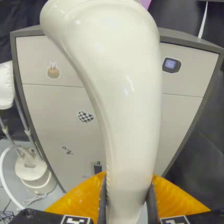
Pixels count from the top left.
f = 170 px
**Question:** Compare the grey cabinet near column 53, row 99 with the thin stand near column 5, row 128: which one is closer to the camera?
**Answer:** the grey cabinet

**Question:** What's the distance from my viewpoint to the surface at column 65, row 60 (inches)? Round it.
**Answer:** 14 inches

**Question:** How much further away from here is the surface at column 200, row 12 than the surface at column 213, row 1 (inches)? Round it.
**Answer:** 7 inches

